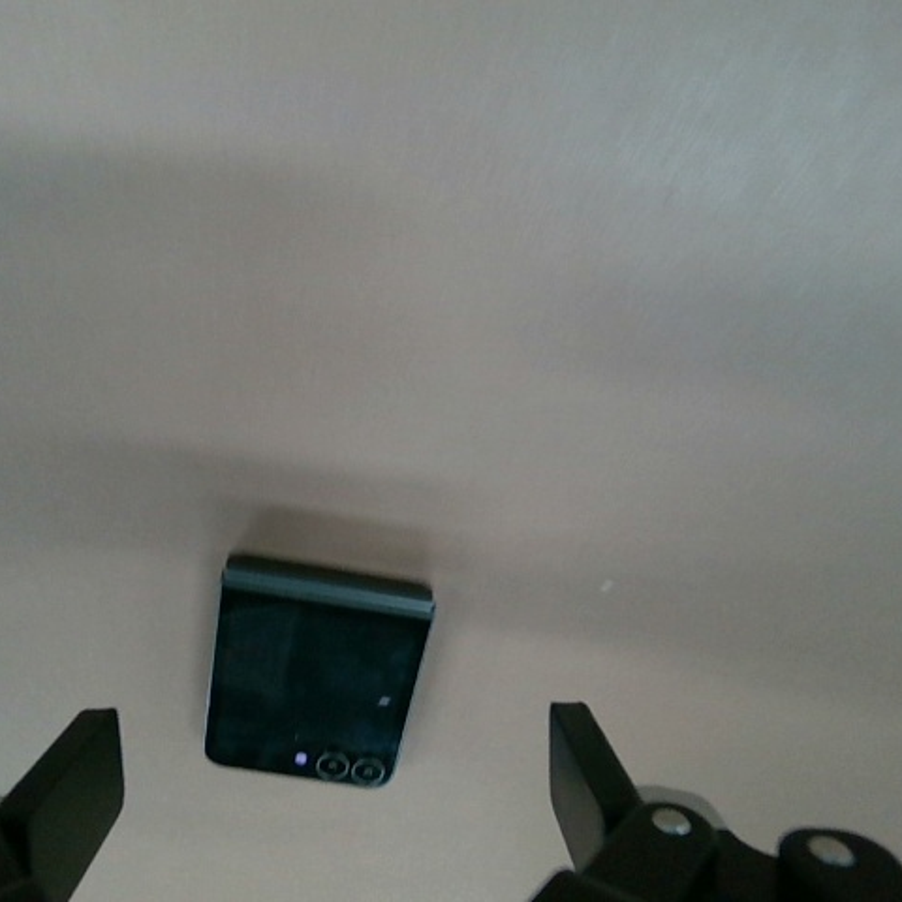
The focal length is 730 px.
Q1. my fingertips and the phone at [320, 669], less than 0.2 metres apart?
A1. Yes

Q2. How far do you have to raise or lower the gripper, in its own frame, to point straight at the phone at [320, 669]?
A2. Down 0.022 metres

